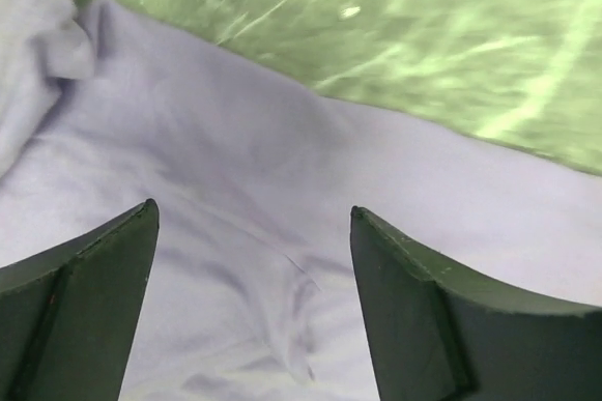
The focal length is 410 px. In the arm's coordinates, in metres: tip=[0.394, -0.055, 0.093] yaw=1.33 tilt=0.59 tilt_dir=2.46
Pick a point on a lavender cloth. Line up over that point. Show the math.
Lavender cloth: at (255, 165)
Where the gripper would land: (220, 150)
Offset right in the picture ≈ 0.020 m
Offset up in the picture ≈ -0.010 m
Picture right, in the arm's axes = (cos(yaw), sin(yaw)) = (cos(1.33), sin(1.33)) = (0.238, 0.971)
Picture up, in the arm's axes = (-sin(yaw), cos(yaw)) = (-0.971, 0.238)
Move = offset right · picture right + offset up · picture up = 0.020 · (0.238, 0.971) + (-0.010) · (-0.971, 0.238) = (0.014, 0.017) m
New position = tip + move = (0.394, -0.055) + (0.014, 0.017) = (0.408, -0.038) m
Distance to move = √(0.014² + 0.017²) = 0.022 m
Lined up already (within 0.02 m)? 0.022 ≥ 0.02, so no
